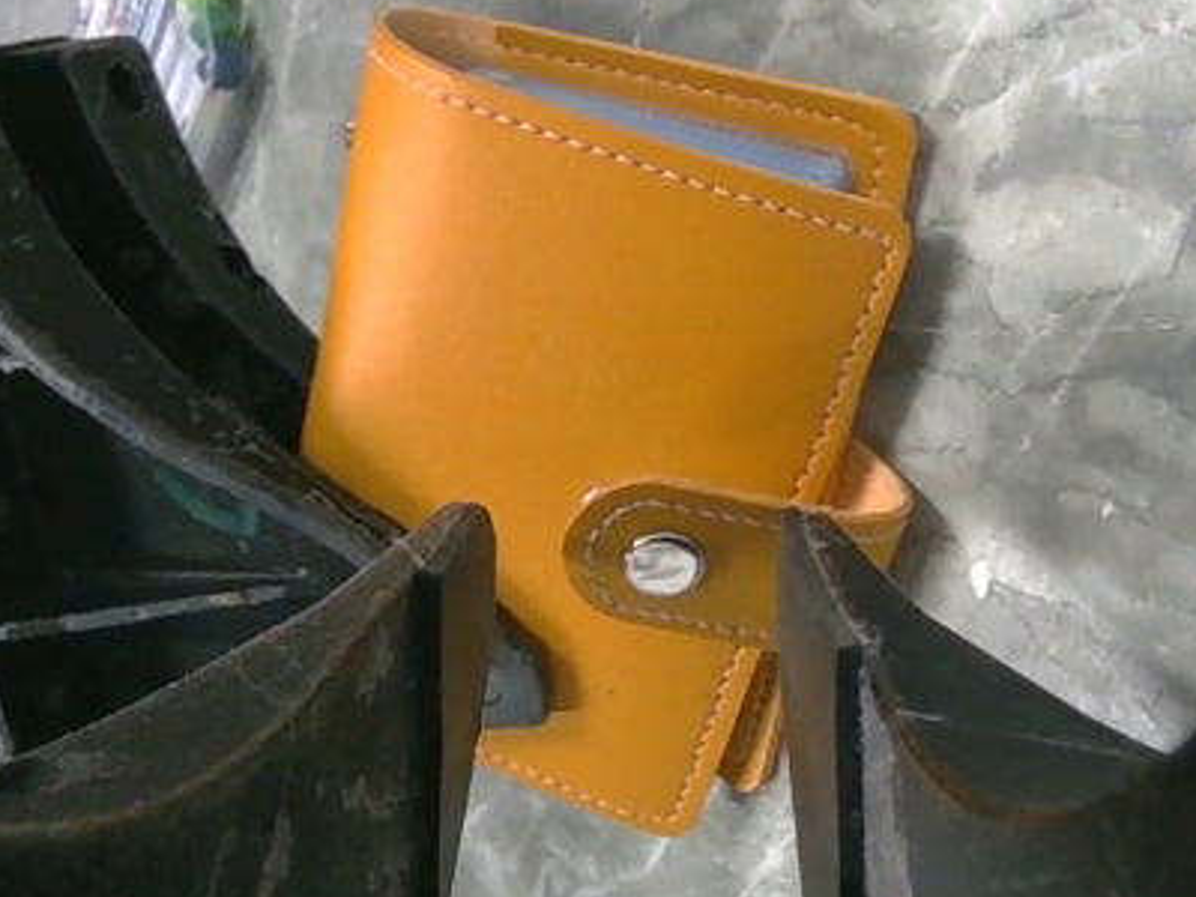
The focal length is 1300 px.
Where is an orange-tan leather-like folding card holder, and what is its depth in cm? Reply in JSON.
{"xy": [620, 234], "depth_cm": 15.8}
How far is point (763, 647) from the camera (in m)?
0.166
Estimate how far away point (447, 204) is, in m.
0.162
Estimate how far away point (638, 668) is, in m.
0.181
